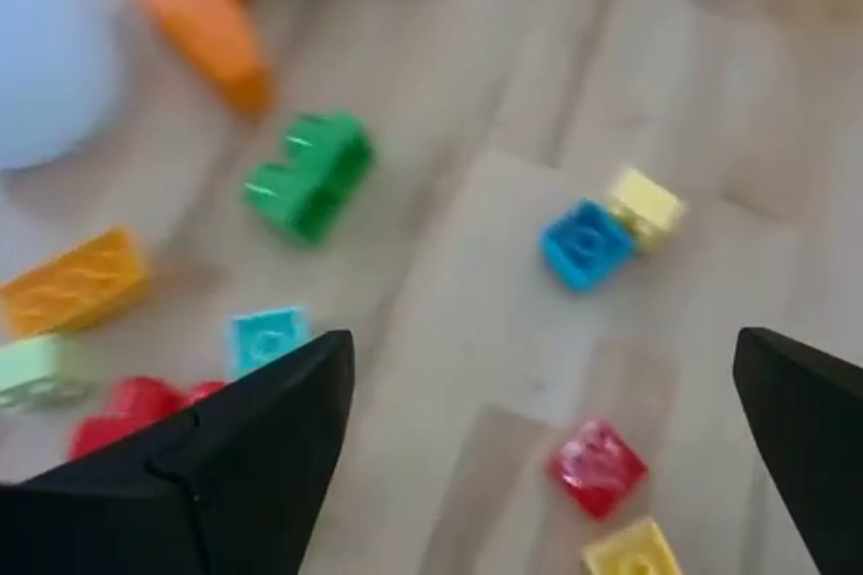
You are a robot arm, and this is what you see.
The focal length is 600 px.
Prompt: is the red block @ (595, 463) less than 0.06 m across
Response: yes

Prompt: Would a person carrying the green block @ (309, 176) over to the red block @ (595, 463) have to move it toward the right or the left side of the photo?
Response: right

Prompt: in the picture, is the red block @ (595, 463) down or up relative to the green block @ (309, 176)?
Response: down

